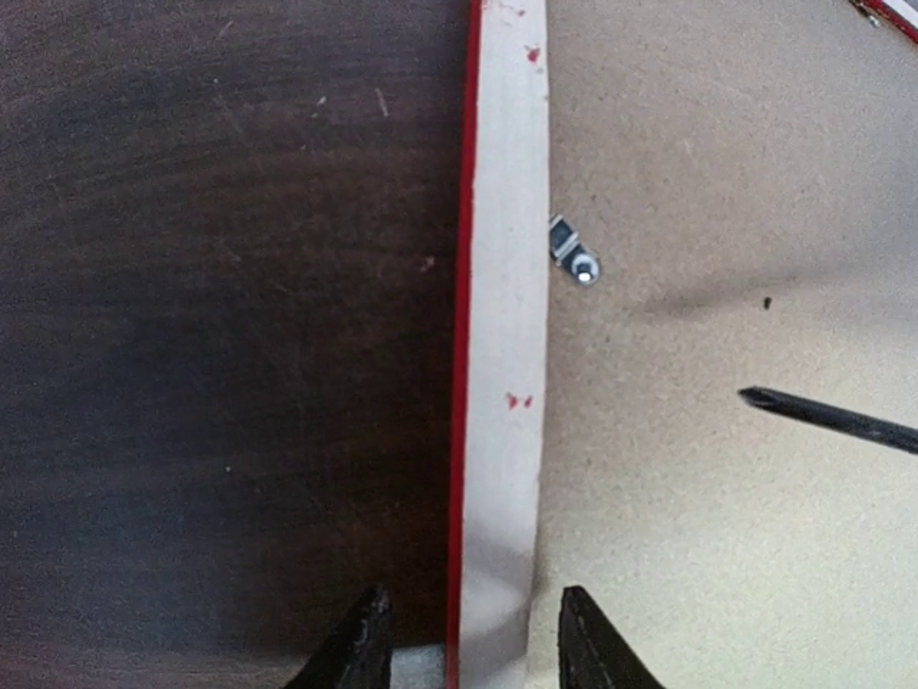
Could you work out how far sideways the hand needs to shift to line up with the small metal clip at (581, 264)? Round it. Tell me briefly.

It's 0.02 metres right.

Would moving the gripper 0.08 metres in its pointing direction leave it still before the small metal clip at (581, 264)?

no

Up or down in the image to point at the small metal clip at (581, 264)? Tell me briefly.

Looks like up.

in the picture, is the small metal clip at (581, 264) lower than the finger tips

No.

